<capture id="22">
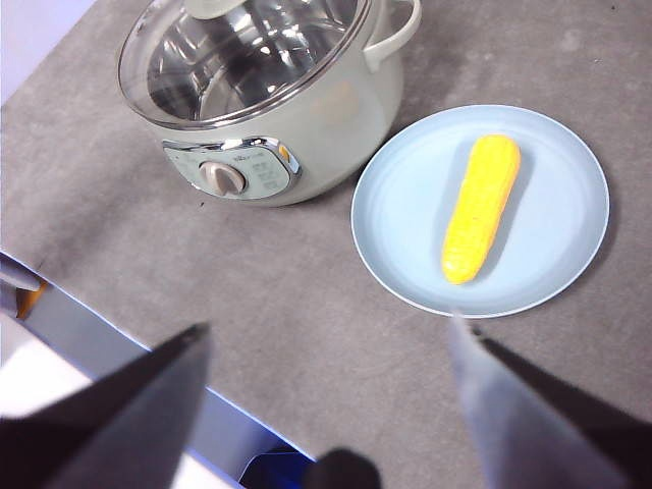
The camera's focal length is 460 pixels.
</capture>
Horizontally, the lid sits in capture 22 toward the left.
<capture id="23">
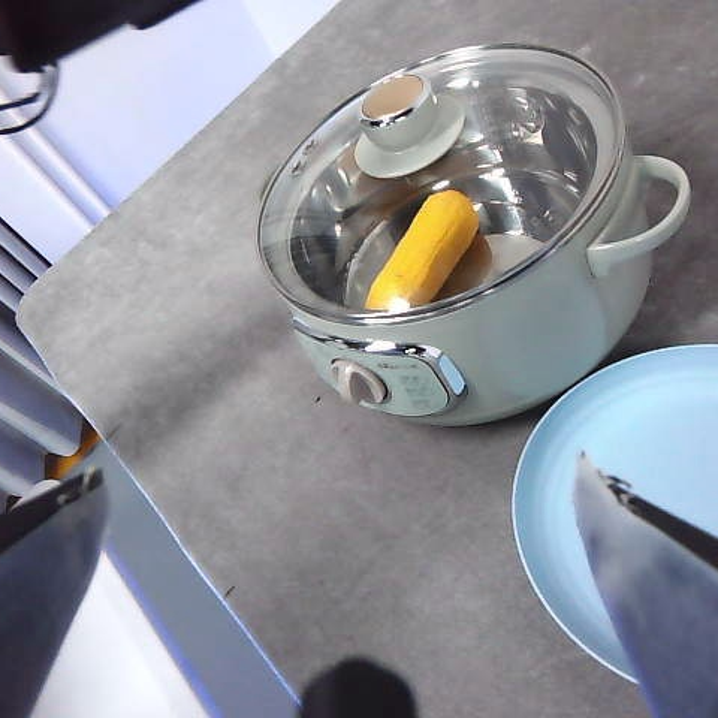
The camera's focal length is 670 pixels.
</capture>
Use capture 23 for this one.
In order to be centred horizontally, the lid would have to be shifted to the left.
